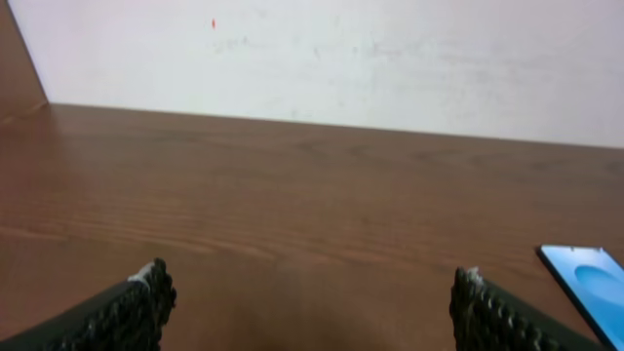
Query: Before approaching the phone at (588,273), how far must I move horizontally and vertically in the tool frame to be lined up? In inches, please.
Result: The gripper should go 10.9 in to the right and 6.1 in down.
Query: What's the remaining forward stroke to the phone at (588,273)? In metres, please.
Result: Approximately 0.171 m.
